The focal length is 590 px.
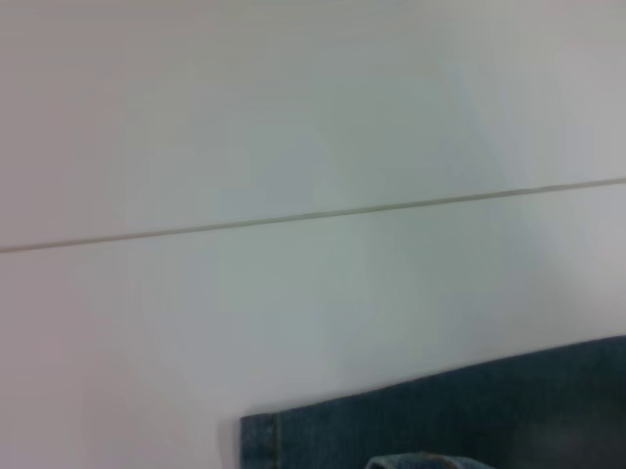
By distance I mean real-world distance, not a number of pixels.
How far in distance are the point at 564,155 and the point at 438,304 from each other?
0.562 ft

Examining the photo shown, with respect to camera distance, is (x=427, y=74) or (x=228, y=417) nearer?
(x=228, y=417)

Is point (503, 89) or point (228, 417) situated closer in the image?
point (228, 417)

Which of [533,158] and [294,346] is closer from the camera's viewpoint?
[294,346]

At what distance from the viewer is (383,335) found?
1.127ft

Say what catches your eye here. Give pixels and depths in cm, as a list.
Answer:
- shorts (469, 420): 31.9 cm

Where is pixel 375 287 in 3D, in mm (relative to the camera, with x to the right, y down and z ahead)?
(42, 31, 361)

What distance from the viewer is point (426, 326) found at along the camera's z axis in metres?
0.35

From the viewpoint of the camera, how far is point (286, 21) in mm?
470

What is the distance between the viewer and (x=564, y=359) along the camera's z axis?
34.9 cm

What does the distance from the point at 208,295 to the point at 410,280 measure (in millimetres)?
123

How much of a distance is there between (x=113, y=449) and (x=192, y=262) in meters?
0.11

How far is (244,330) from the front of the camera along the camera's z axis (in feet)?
1.08

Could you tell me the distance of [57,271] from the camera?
0.33 metres

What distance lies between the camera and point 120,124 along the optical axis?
0.39 metres

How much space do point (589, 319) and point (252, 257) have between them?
21.3 cm

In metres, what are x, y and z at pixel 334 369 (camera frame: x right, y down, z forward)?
(0.015, 0.073, 0.327)

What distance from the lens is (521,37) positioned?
51.3 cm
